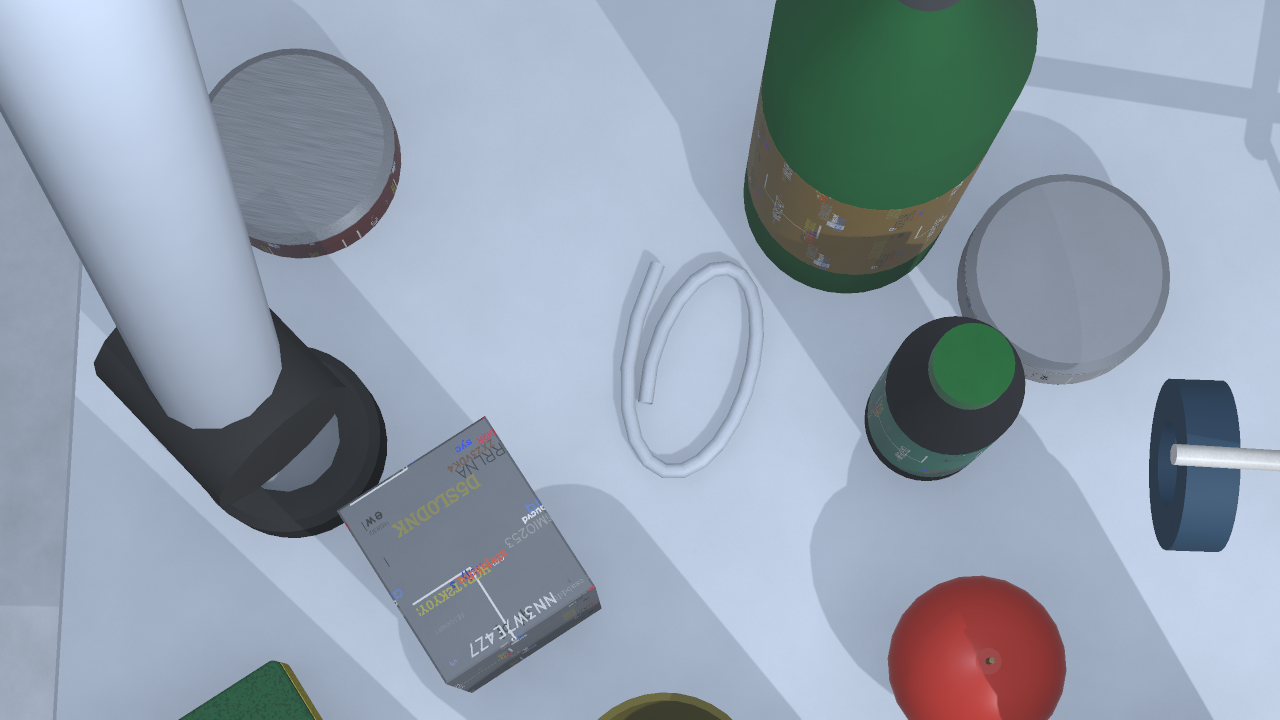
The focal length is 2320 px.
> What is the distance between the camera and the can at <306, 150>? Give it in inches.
38.1 in
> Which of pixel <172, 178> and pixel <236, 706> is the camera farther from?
pixel <236, 706>
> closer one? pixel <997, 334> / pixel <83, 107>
pixel <83, 107>
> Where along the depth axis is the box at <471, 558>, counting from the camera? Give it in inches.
33.2 in
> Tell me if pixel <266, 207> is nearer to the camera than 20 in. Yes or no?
no
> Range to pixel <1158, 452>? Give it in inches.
34.2 in
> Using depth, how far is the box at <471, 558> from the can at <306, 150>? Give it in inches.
8.5 in
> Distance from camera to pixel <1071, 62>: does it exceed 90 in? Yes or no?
no
